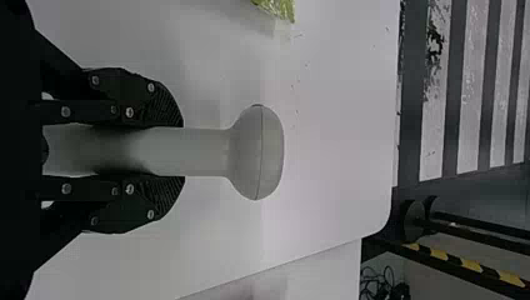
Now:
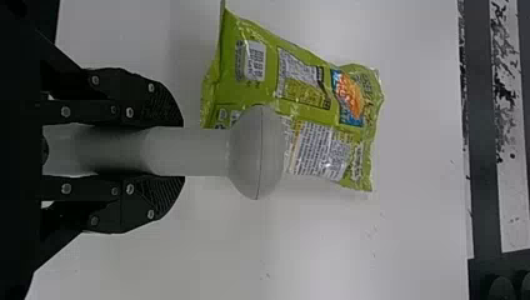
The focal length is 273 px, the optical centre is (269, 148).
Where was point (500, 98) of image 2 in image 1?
[432, 40]
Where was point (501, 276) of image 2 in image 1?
[417, 201]
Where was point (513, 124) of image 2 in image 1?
[439, 67]
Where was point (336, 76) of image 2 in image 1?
out of view
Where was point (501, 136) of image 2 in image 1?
[429, 78]
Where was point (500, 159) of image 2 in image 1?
[426, 98]
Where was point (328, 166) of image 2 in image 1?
out of view
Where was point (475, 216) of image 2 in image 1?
[401, 149]
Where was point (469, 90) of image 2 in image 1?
[406, 28]
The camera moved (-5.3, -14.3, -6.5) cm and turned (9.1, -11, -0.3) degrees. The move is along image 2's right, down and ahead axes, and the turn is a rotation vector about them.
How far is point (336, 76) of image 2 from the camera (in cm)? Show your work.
In image 1: out of view, so can't triangulate
Depth by eye ≈ 31.2 cm
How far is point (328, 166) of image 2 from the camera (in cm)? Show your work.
In image 1: out of view, so can't triangulate
Depth by eye ≈ 30.3 cm
